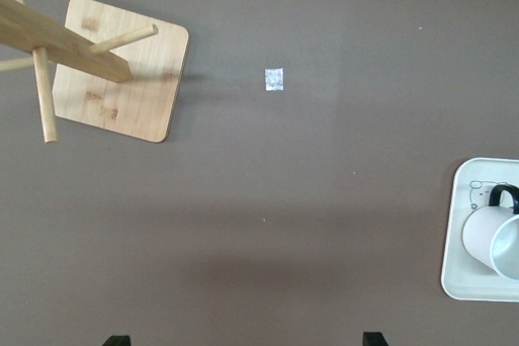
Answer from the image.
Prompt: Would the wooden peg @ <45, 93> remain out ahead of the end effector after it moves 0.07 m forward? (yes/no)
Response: yes

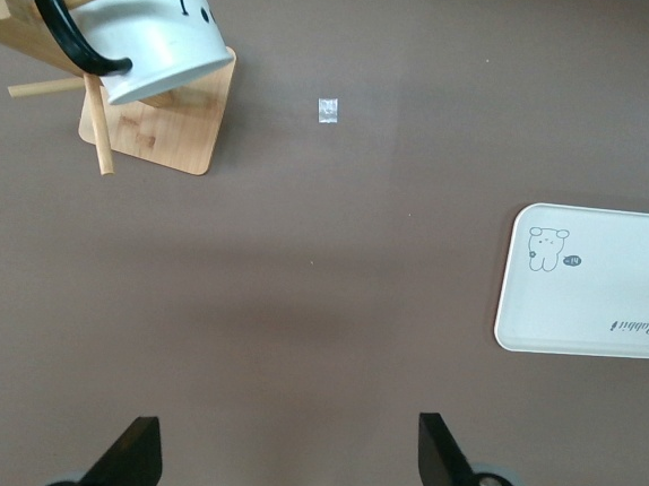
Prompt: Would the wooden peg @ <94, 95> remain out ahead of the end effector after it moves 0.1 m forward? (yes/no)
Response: yes

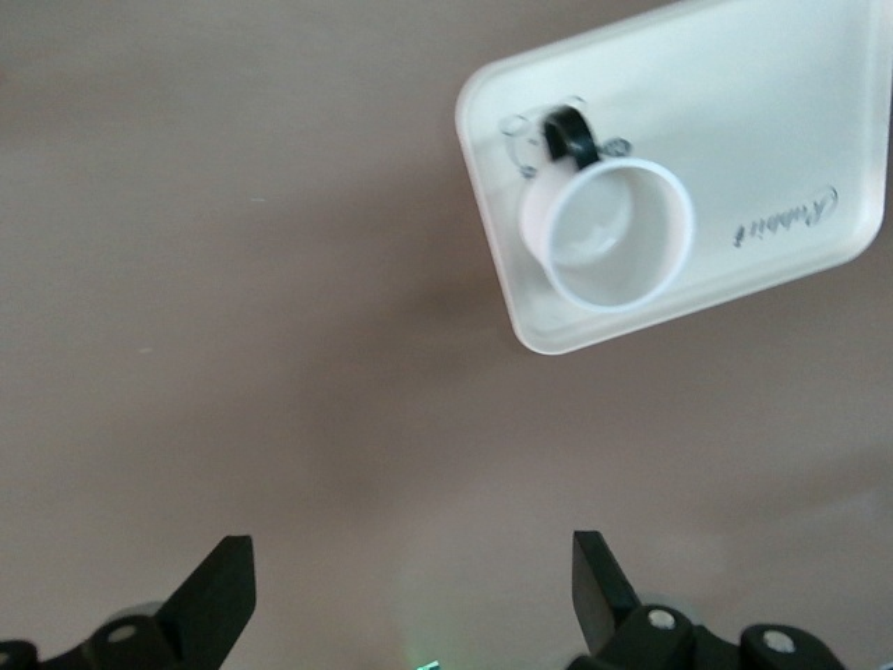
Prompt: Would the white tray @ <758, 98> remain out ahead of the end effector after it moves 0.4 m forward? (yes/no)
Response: no

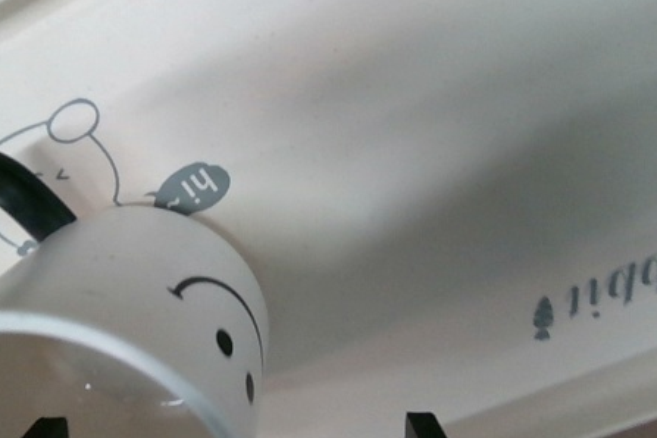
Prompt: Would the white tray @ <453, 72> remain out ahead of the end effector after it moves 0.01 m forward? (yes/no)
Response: yes

